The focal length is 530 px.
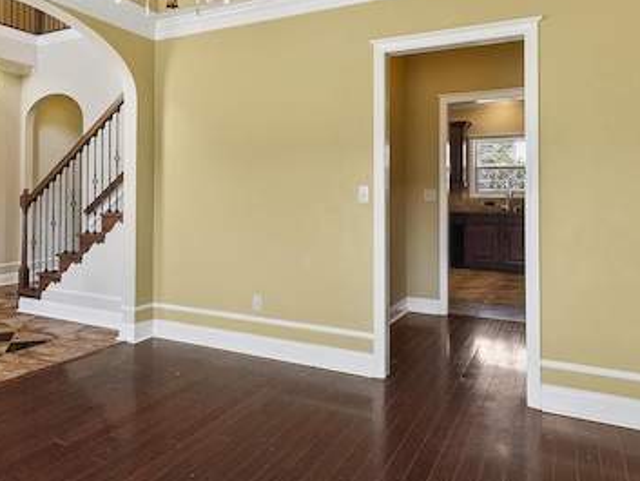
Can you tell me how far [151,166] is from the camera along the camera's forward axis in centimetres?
474

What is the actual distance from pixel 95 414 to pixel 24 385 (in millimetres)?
762

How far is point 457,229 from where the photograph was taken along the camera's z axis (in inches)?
377

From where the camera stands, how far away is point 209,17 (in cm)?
438

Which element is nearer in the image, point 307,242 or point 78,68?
point 307,242

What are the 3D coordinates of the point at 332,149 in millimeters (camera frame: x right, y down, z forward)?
(77, -720, 4187)

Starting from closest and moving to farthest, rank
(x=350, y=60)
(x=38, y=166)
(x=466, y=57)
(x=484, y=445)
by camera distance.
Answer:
(x=484, y=445) → (x=350, y=60) → (x=466, y=57) → (x=38, y=166)

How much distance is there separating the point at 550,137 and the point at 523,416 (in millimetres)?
1731

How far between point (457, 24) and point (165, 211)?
287 centimetres

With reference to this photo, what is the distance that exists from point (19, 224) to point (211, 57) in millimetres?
4500

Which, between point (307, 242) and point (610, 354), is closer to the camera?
point (610, 354)

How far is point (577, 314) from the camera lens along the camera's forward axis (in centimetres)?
367

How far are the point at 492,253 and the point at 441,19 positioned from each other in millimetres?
6037

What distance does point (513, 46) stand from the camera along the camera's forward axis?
5.87 meters

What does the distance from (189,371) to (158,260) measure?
4.10 feet

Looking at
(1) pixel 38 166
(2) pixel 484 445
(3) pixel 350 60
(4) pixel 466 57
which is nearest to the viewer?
(2) pixel 484 445

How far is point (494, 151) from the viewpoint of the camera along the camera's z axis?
9.87 m

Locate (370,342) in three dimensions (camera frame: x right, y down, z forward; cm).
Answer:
(34, 74, 419)

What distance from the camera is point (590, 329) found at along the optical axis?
3.65 meters

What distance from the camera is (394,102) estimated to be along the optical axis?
19.7ft

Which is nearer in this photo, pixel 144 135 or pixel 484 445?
pixel 484 445

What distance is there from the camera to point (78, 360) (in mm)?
4084

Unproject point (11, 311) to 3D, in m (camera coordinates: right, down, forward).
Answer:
(-3.44, 0.80, 5.52)
